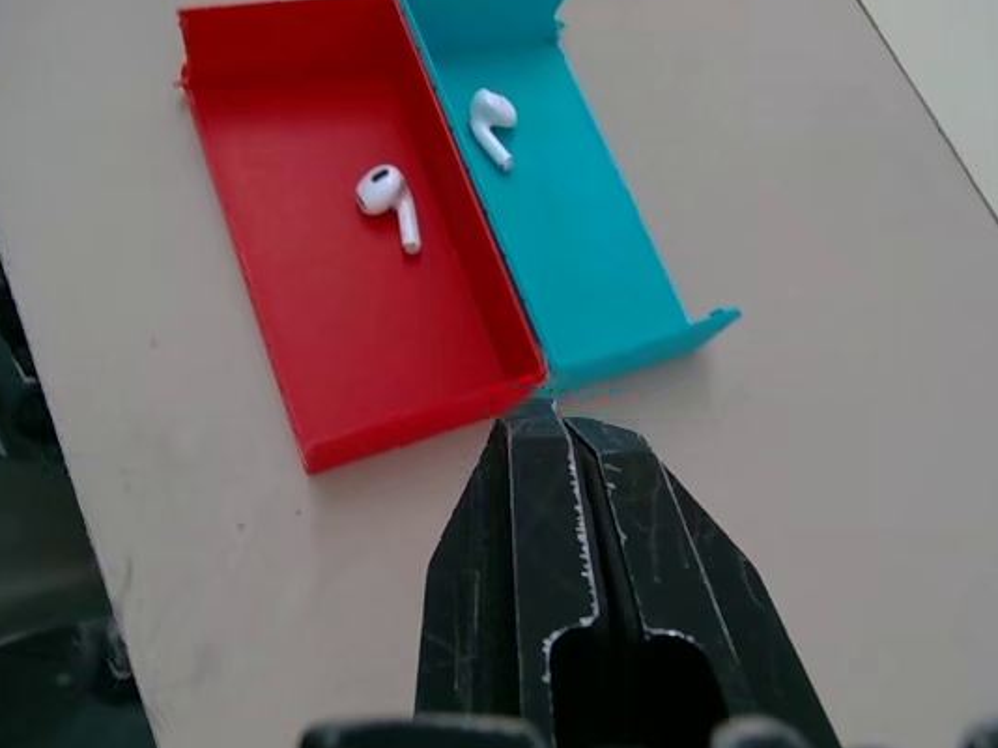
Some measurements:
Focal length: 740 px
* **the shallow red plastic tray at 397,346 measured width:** 80 mm.
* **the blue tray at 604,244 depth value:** 282 mm.
